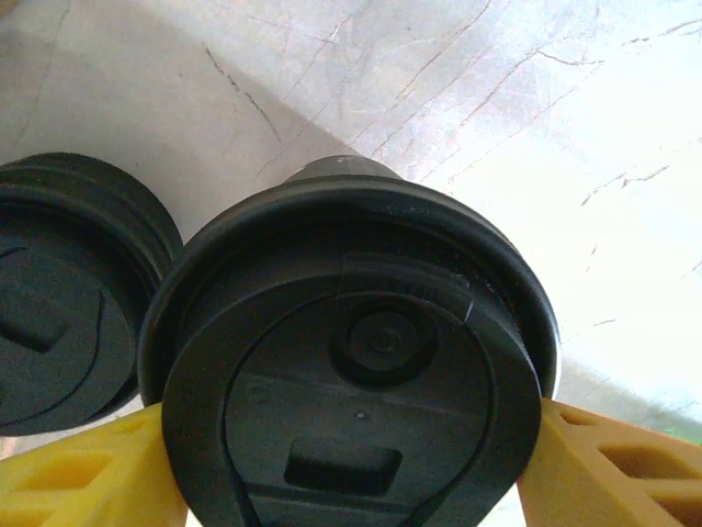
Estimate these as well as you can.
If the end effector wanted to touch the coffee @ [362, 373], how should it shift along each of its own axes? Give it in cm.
0.2 centimeters right, 2.0 centimeters up and 0.6 centimeters back.
